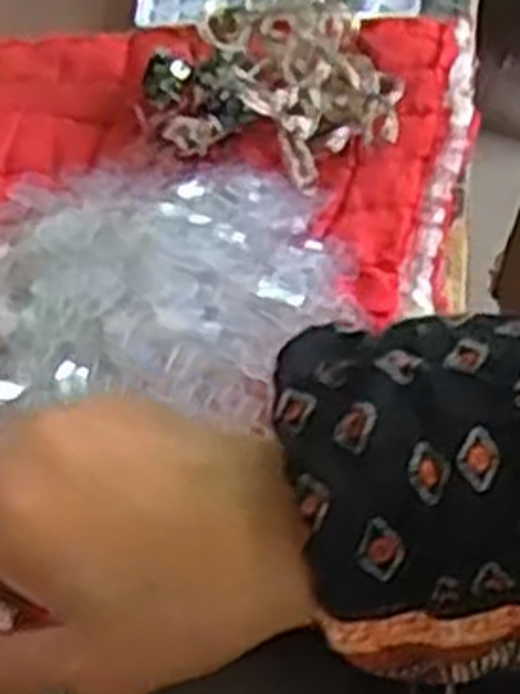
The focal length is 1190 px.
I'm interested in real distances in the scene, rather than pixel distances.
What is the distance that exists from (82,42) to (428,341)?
1.040ft

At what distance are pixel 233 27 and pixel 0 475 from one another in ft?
0.925

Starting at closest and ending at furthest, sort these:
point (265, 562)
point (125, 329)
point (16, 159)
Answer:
1. point (265, 562)
2. point (125, 329)
3. point (16, 159)

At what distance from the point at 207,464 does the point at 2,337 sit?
0.174 meters

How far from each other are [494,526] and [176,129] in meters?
0.290

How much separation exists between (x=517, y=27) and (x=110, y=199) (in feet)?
4.201

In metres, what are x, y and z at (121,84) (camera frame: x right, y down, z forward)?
(-0.059, -0.114, 0.559)

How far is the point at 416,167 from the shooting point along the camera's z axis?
0.504 meters

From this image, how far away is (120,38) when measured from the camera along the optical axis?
1.882 feet

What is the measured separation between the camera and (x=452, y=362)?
0.305 m

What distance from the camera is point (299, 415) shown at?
0.305 metres

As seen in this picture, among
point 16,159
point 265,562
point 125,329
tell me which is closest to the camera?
point 265,562

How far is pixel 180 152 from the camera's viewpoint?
52.3cm

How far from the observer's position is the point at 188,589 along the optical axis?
0.295 meters

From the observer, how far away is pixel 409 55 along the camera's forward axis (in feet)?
1.789

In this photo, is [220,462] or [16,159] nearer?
[220,462]

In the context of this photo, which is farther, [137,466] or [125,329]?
[125,329]

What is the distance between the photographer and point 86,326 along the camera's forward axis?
45.1cm

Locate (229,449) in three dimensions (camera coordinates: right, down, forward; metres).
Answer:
(-0.008, 0.027, 0.315)

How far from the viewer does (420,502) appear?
0.283 metres

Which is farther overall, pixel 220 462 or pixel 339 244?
pixel 339 244

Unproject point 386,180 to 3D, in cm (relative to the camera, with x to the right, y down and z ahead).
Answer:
(5.2, -6.7, 49.7)

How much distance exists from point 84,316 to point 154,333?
1.11 inches
